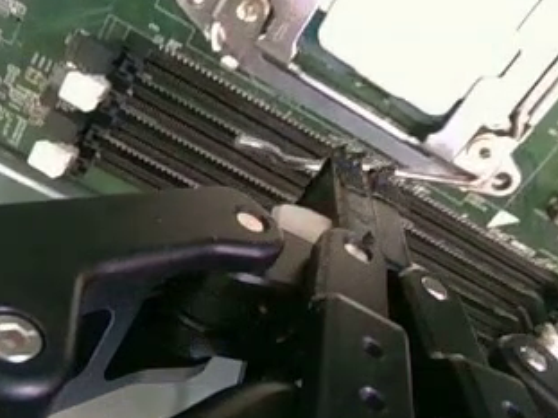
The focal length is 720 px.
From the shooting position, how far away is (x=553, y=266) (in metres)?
0.205

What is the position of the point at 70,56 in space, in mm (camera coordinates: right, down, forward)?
(-50, -37, 174)

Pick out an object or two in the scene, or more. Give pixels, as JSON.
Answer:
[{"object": "thin wire locking lever", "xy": [268, 149]}]

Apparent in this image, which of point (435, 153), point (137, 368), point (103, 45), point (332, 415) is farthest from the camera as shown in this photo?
point (435, 153)

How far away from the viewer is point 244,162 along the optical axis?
0.625ft

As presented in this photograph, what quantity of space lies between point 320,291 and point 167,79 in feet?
0.305

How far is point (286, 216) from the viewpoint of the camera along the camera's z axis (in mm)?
127

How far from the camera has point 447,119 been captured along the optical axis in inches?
7.01

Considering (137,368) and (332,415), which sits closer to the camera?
(332,415)

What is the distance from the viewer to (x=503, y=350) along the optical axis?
11.3cm

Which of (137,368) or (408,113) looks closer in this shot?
(137,368)

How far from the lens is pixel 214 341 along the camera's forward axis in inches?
4.28

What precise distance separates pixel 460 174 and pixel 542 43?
39 millimetres

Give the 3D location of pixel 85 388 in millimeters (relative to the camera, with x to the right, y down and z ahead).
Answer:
(-25, 24, 93)

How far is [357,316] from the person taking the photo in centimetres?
9.6

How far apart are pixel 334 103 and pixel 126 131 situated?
5.4cm

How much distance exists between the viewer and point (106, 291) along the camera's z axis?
0.289 feet

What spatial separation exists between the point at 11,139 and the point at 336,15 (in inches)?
3.63
